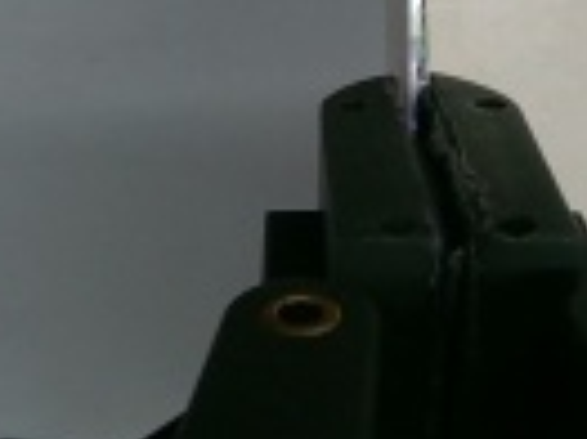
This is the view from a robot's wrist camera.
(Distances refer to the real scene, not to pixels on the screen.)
The direct distance between pixel <432, 217> and pixel <226, 69> works out to 149 mm.
Pixel <20, 181> lies at roughly 199 mm from the camera.
When pixel <432, 217> and pixel <91, 284> are compared by camera distance, the farther is pixel <91, 284>.
As the crow flies, pixel <91, 284> to pixel <221, 374> is 138 mm.
Pixel <96, 194> and pixel <20, 181> are 16 mm apart.
Comparing pixel <221, 374> and pixel <226, 69>, the more distant object is pixel <226, 69>.
Checking pixel <526, 38> against pixel <96, 194>, the farther from the camera turns out to be pixel <96, 194>.
